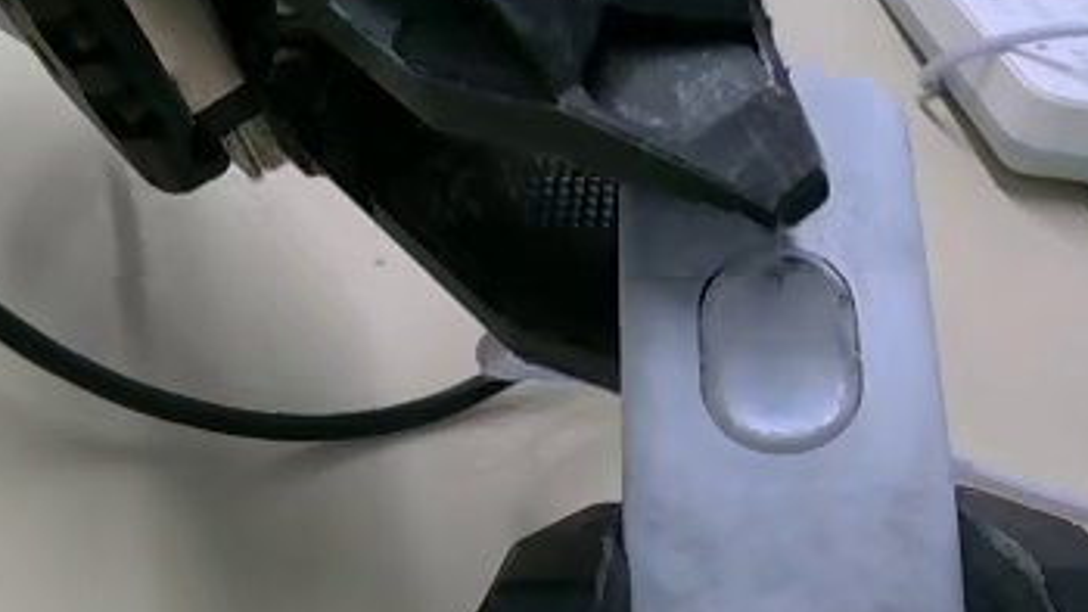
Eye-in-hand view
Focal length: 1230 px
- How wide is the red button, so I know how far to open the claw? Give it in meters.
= not in frame
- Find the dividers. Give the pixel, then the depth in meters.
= dividers not found
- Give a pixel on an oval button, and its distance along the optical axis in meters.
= 775,343, 0.091 m
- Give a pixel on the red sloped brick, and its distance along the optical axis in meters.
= not found
